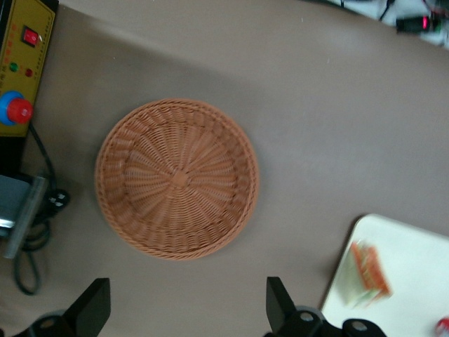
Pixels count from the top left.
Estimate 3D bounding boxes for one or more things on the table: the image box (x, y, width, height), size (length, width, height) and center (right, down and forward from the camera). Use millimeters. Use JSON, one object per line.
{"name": "brown wicker basket", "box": [95, 99, 164, 161], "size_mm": [282, 282, 55], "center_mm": [-84, 22, 513]}

